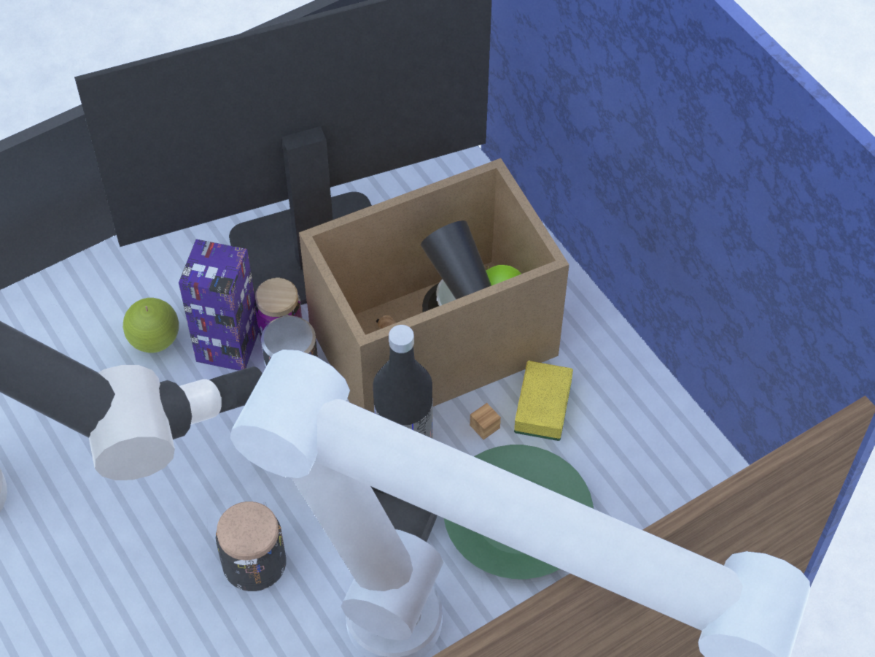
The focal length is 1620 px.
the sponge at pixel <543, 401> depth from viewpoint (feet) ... 7.3
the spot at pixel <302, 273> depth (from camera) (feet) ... 7.8
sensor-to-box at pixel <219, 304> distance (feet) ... 7.1
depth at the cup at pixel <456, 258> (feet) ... 7.1
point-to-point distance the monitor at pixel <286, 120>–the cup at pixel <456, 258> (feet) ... 1.0
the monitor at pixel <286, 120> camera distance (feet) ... 7.1
